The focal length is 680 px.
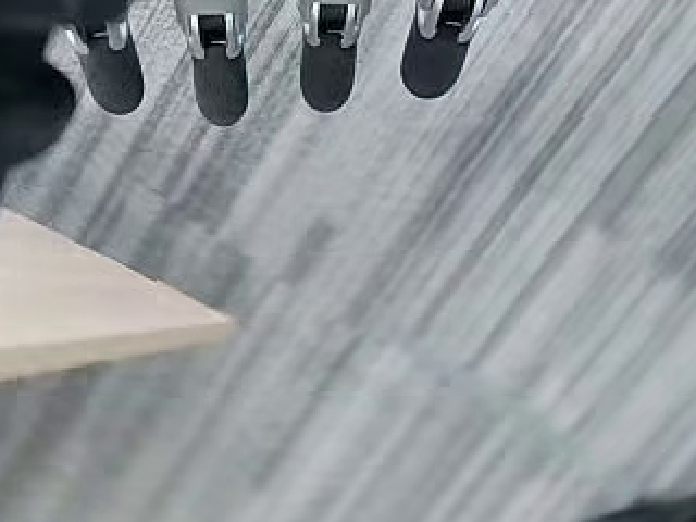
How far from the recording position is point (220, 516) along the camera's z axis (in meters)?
0.610

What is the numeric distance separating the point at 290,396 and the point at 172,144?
0.832 feet

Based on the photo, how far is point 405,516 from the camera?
588 mm

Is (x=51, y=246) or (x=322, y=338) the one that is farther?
(x=322, y=338)

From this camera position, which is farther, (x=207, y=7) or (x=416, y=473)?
(x=416, y=473)

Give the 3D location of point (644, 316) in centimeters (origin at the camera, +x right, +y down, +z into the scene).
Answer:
(21.0, 4.0, 56.6)

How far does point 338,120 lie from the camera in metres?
0.591

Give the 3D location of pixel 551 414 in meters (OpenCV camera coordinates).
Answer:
(0.149, 0.117, 0.574)

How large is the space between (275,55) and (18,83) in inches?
22.37

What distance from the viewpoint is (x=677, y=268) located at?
1.845 feet

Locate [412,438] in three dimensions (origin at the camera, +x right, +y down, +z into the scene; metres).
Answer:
(0.049, 0.144, 0.586)

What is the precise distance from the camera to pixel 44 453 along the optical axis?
640 mm

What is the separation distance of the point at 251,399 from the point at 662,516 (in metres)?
0.313

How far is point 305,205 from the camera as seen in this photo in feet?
1.956

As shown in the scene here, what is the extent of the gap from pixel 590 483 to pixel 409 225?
0.767 feet

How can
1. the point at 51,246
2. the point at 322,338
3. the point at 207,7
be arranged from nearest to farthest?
the point at 207,7 → the point at 51,246 → the point at 322,338

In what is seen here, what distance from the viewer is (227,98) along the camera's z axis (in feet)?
0.605

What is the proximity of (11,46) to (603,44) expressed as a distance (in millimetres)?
567

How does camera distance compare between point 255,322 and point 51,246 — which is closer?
point 51,246

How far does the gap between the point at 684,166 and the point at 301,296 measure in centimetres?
29.4

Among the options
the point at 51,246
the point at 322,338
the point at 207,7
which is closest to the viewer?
the point at 207,7

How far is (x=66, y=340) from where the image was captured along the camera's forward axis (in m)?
0.353

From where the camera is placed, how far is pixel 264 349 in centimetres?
60.1
